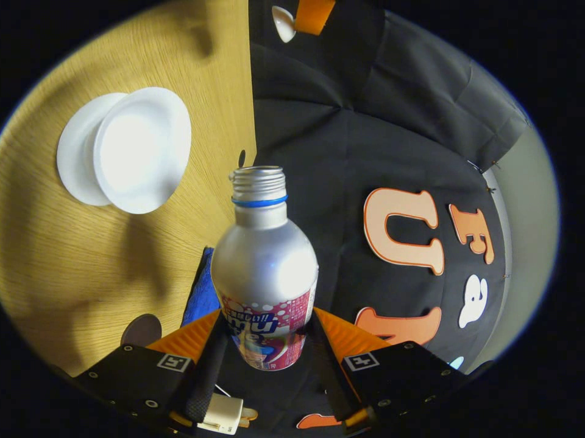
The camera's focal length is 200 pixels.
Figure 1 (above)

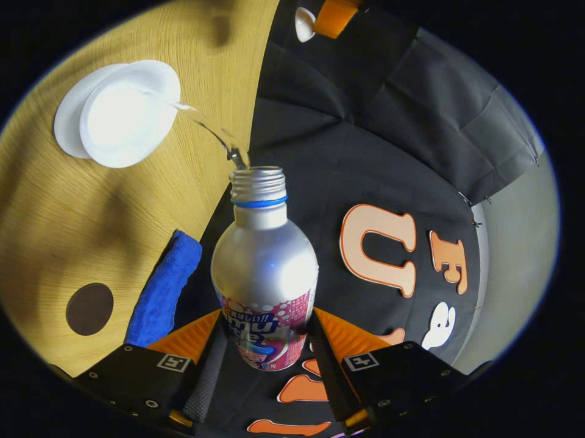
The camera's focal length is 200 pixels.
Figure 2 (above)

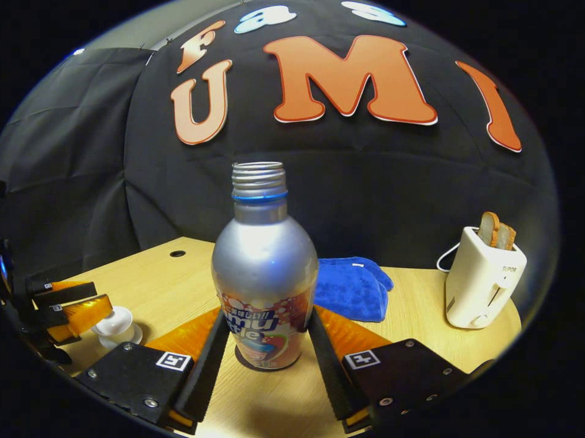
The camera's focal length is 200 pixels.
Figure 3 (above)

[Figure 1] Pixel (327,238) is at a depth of 47.0 cm.
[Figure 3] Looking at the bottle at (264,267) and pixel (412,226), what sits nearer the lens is the bottle at (264,267).
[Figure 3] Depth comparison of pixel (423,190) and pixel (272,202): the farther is pixel (423,190).
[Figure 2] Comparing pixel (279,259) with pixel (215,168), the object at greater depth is pixel (215,168).
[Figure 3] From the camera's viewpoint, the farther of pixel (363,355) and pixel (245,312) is pixel (245,312).
